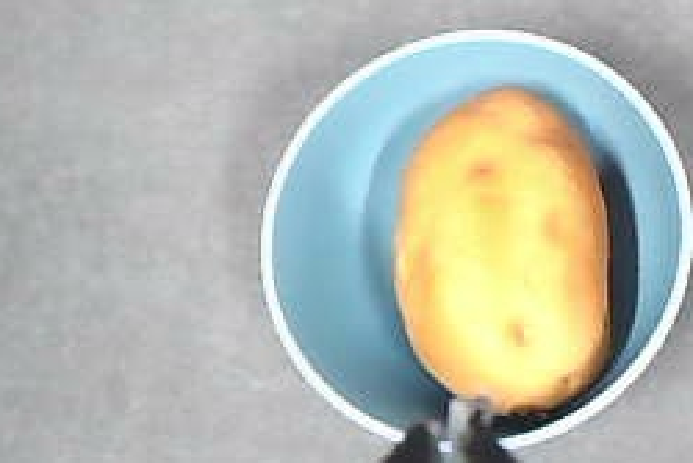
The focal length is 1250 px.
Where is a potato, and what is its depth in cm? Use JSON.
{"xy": [500, 253], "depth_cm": 33.4}
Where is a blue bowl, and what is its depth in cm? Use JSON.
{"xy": [334, 192], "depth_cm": 37.3}
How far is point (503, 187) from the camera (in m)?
0.34
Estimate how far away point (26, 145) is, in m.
0.44
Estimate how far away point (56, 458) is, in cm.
40.4
